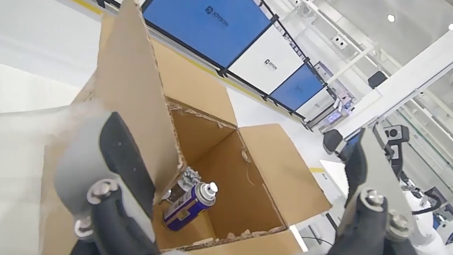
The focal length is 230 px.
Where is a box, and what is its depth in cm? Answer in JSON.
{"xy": [192, 135], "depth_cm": 48.6}
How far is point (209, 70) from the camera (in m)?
3.267
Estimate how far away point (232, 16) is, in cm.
285.5
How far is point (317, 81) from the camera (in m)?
4.841
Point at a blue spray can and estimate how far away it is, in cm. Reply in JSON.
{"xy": [198, 199], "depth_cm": 37.2}
